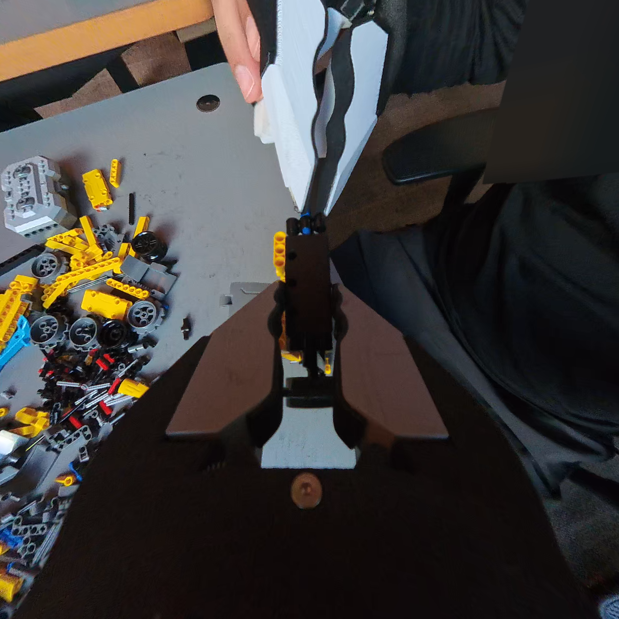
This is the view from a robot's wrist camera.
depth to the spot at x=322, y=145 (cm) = 17
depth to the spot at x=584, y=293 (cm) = 23
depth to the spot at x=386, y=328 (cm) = 10
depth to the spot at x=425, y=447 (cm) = 6
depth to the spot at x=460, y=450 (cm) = 6
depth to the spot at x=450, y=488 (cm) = 5
